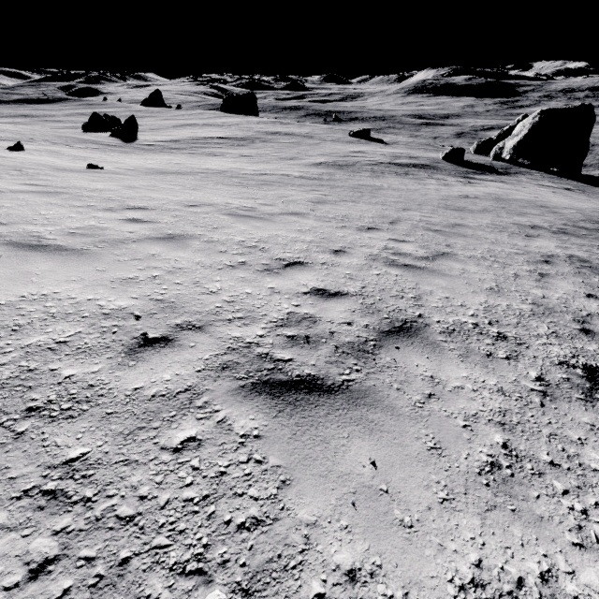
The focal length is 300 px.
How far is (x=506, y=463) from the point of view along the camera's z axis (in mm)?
2236

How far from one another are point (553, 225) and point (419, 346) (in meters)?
12.5

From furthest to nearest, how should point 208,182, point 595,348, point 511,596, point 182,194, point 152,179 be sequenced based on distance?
point 208,182
point 152,179
point 182,194
point 595,348
point 511,596

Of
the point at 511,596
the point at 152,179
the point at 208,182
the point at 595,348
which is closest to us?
the point at 511,596

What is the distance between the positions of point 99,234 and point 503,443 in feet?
19.5

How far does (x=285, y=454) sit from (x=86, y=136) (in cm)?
3742

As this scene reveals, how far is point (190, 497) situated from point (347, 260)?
4.65 meters

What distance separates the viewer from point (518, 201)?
15484mm

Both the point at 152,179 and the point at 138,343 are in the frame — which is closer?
the point at 138,343

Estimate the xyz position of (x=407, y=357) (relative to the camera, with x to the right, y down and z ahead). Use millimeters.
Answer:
(1167, 621, 3232)

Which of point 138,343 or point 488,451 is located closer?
point 488,451

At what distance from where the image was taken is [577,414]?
287 centimetres

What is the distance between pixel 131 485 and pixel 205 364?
104 cm

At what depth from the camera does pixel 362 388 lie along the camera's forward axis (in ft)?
8.75

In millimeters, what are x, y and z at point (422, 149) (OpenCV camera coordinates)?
(14434, -17617, 35125)

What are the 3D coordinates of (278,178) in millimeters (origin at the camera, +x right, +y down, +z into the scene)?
(-1094, -6298, 15562)

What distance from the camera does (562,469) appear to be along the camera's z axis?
2287 millimetres

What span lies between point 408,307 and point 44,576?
416cm

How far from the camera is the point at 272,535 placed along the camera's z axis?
5.13 feet

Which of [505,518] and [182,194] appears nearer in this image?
[505,518]

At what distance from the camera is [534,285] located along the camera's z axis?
606 centimetres

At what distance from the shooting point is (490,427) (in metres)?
2.54

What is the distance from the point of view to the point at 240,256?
499 centimetres
